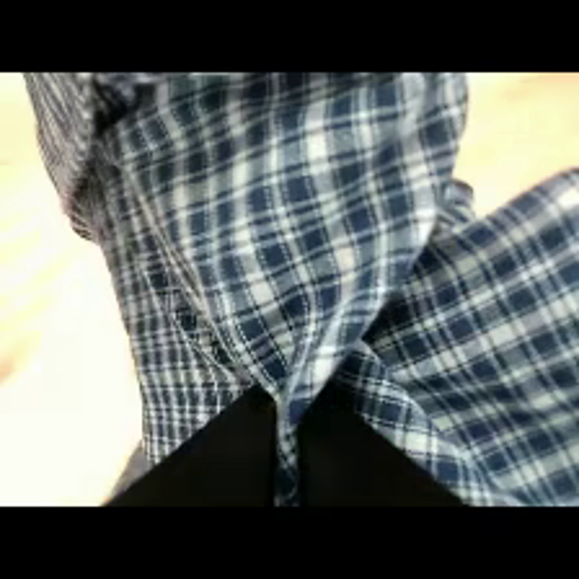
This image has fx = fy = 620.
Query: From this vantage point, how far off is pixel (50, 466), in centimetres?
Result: That's 42.7 centimetres.
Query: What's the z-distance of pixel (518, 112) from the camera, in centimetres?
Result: It's roughly 48.9 centimetres from the lens.
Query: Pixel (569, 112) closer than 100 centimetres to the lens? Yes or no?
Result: yes
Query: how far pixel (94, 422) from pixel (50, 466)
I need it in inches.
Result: Roughly 1.6 inches in a straight line.
